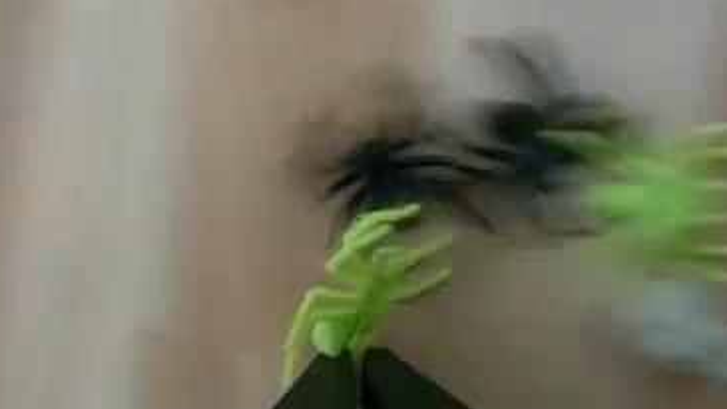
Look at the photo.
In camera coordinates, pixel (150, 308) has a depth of 11 cm.
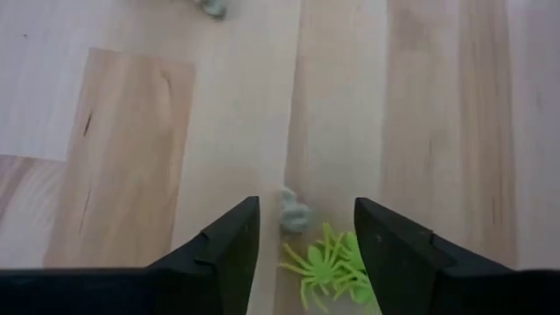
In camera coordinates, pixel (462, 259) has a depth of 6 cm.
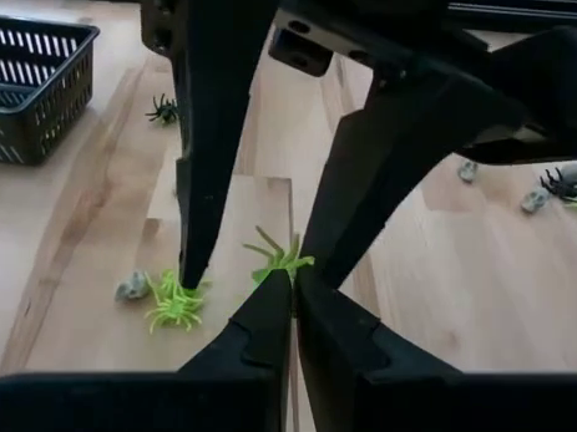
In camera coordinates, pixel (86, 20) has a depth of 40 cm.
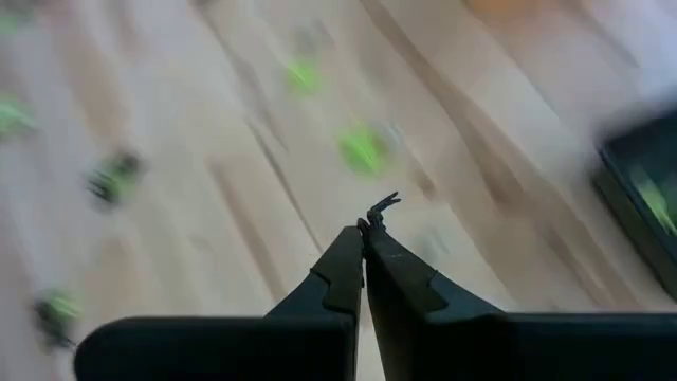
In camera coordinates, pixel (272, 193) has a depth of 25 cm.
